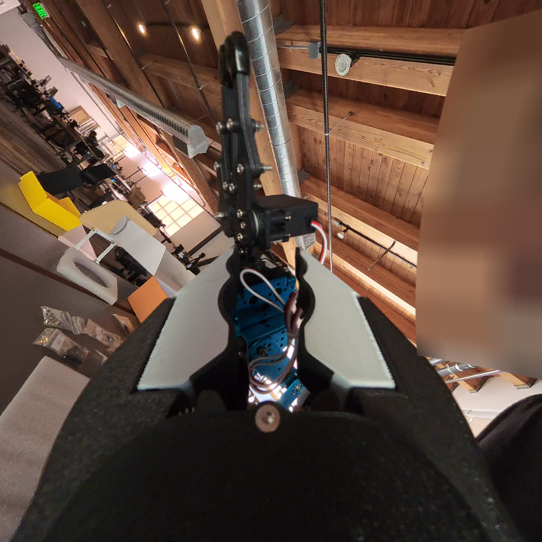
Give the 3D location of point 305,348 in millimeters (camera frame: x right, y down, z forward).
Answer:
(11, 25, 72)

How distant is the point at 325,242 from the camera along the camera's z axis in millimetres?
210

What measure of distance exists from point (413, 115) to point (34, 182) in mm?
2723

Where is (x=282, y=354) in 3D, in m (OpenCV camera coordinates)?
(0.009, 0.070, 0.192)

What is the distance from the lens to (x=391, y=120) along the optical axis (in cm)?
199.5

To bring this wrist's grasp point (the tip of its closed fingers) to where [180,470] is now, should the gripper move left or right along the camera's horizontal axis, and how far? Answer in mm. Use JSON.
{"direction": "left", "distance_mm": 17}

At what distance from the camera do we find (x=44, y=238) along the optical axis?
467mm

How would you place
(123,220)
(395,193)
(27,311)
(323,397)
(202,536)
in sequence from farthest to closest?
1. (395,193)
2. (123,220)
3. (27,311)
4. (323,397)
5. (202,536)

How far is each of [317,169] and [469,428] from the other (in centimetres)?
383.9

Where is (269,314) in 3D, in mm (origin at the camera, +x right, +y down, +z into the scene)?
(-1, 33, 176)

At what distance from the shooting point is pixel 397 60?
1.559 m

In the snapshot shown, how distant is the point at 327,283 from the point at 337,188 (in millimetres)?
3670

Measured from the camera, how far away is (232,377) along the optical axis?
3.00 inches

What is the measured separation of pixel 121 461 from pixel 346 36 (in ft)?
8.704

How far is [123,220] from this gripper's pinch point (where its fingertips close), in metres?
0.774

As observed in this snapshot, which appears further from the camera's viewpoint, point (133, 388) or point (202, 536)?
point (133, 388)

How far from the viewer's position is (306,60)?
80.96 inches

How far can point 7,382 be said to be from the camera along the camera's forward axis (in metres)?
0.214

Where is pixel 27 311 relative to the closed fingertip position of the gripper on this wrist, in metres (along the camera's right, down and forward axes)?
(-0.316, 0.067, 0.142)

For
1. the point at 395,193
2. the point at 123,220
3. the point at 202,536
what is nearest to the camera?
the point at 202,536

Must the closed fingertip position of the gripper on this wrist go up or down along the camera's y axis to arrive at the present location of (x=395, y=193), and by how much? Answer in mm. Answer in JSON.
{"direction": "up", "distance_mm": 902}

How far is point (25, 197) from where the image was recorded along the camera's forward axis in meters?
1.172

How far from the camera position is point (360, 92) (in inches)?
86.41

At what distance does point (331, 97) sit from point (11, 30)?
24.755 feet

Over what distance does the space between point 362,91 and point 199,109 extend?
4107 mm

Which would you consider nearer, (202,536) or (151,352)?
(202,536)

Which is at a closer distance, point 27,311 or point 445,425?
point 445,425
